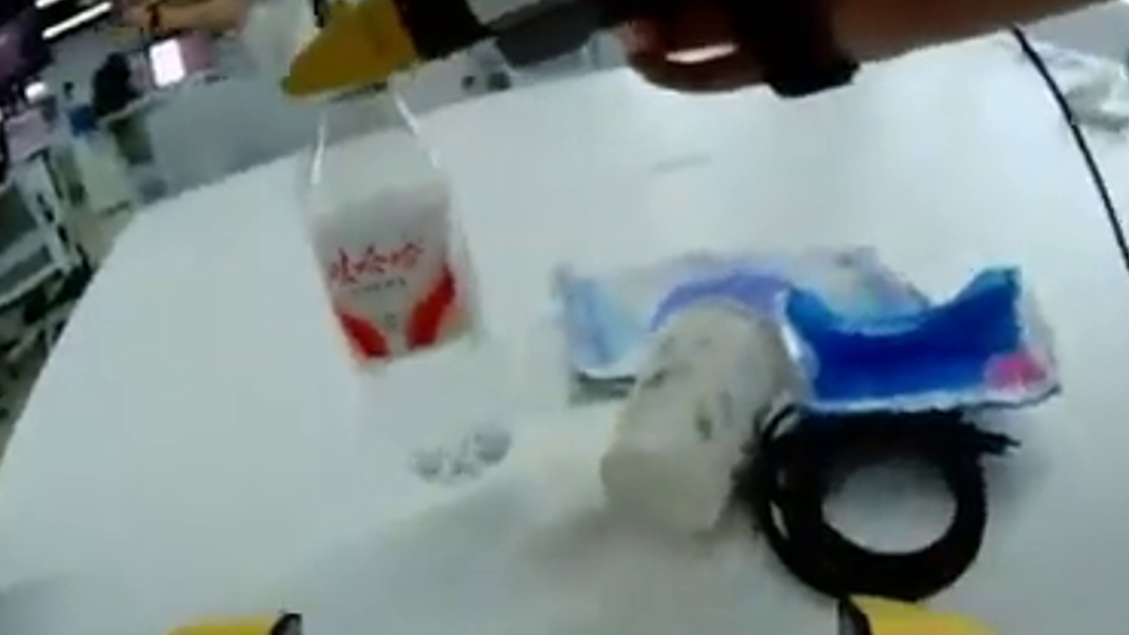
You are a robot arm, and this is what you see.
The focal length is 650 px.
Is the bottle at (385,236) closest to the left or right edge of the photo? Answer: Left.
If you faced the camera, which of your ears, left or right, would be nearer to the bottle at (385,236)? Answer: Right.
